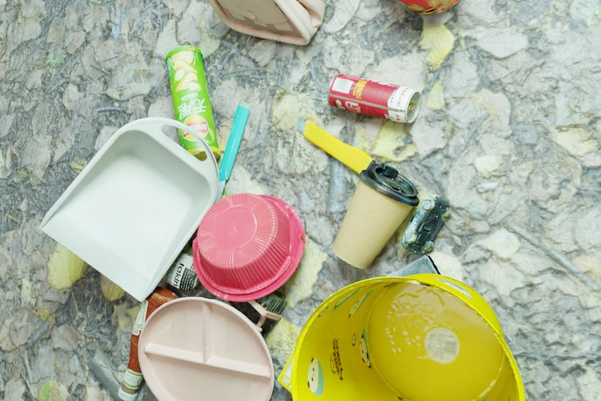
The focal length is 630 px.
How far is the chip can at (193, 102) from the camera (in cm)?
114.1
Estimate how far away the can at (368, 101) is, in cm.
95.6
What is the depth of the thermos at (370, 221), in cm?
90.9
